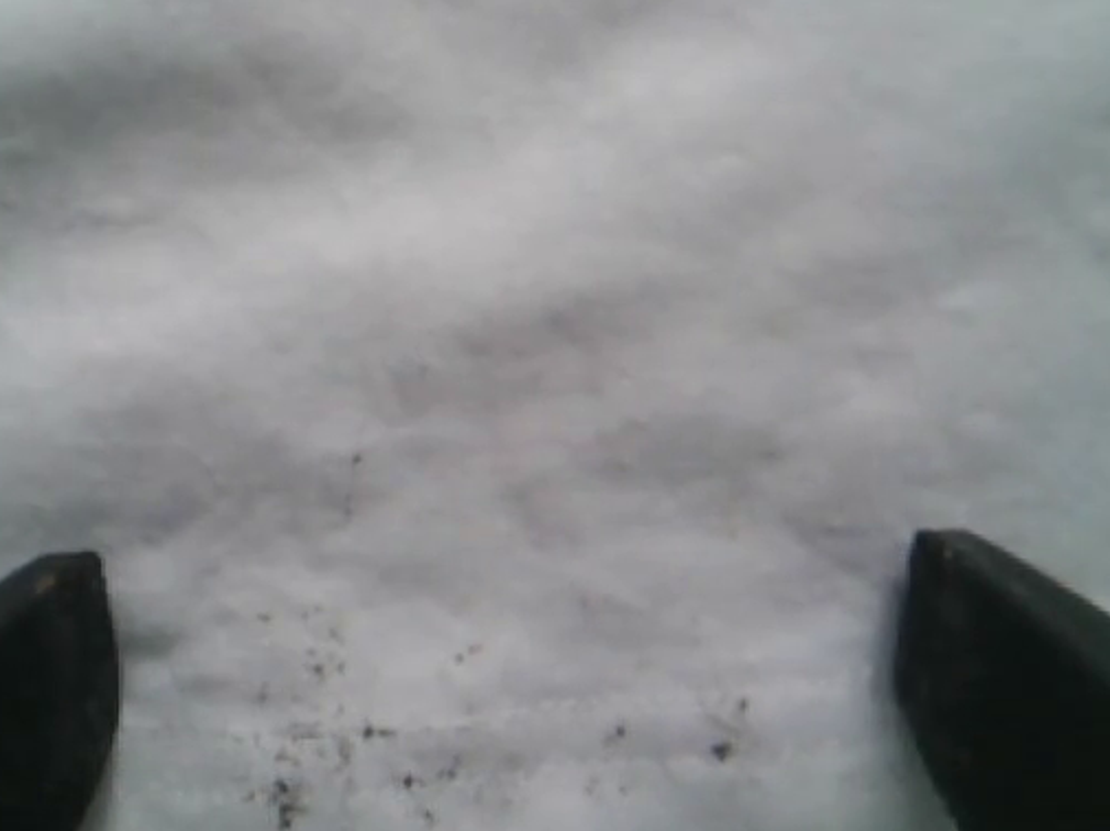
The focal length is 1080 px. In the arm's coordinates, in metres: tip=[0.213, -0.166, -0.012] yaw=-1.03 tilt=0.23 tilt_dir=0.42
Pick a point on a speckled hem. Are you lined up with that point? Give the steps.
Speckled hem: at (451, 759)
Spot straight below the gripper: (504, 607)
Error right in the image ≈ -0.006 m
Error up in the image ≈ -0.017 m
Image right, in the arm's axes = (cos(yaw), sin(yaw)) = (cos(-1.03), sin(-1.03)) = (0.515, -0.857)
Image up, in the arm's axes = (-sin(yaw), cos(yaw)) = (0.857, 0.515)
Move = error right × image right + error up × image up = -0.006 × (0.515, -0.857) + (-0.017) × (0.857, 0.515) = (-0.018, -0.004) m
Goal = tip + move = (0.213, -0.166) + (-0.018, -0.004) = (0.195, -0.170) m
Distance to move = √((-0.018)² + (-0.004)²) = 0.018 m
Lined up (within 0.02 m)? 0.018 < 0.02, so yes
